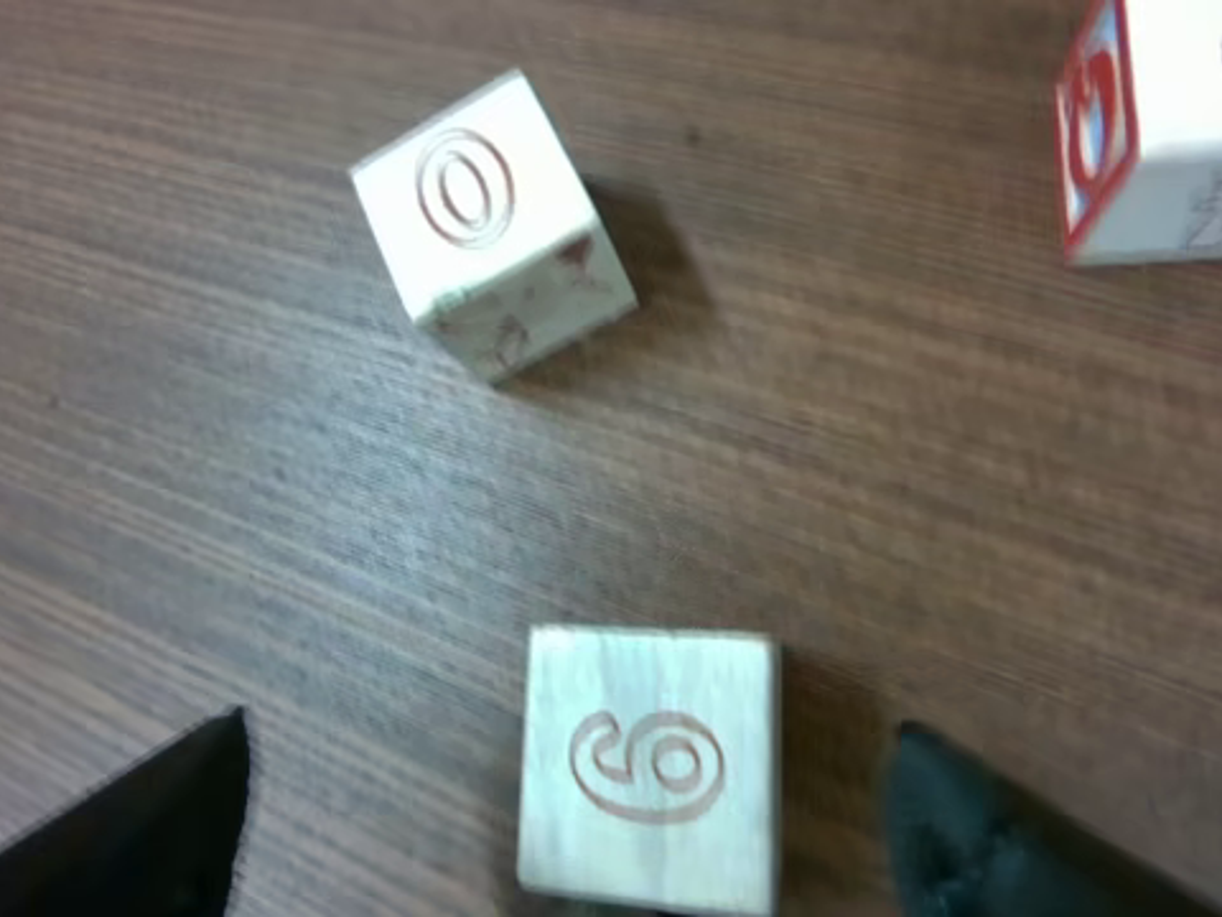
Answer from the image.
Query: Would moving the red drawing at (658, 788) a bit to the left, as the camera sees it, bring it sideways closer to the circle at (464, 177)?
Result: Yes.
Query: If a robot used the circle's position as its estimate of where the red drawing is, which way would that estimate be off in the image, right or left?
Result: Left.
